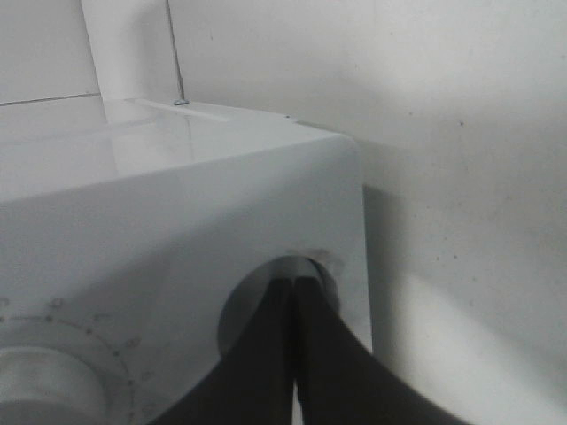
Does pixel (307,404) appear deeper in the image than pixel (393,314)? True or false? False
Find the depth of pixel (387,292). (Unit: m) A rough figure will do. Approximately 0.14 meters
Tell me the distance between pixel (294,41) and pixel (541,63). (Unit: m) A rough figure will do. Approximately 0.10 meters
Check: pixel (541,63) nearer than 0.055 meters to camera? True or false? False
